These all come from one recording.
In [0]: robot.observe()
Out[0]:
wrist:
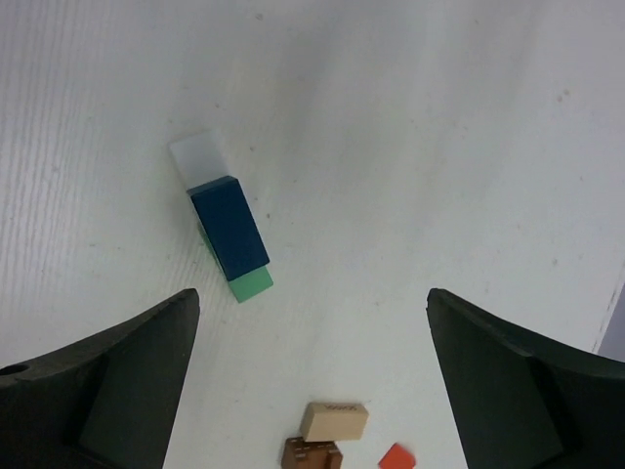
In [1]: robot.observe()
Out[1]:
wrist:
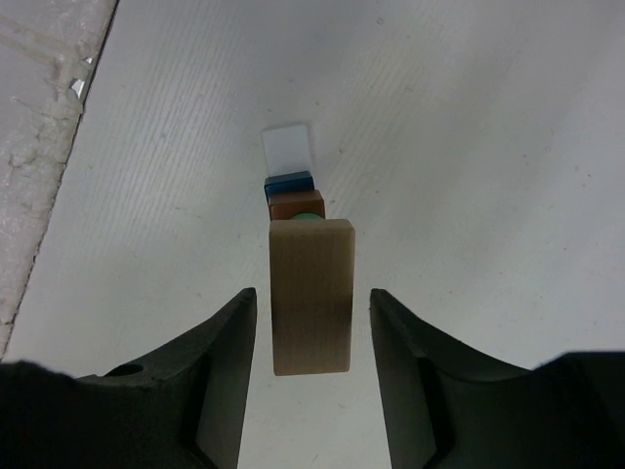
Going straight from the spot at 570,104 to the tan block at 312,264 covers 259 millimetres.
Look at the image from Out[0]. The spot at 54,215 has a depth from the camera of 229 millimetres.
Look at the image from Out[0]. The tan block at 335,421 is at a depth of 335 millimetres.
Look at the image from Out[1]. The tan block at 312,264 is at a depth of 133 millimetres.
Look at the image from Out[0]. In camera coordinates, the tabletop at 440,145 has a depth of 331 millimetres.
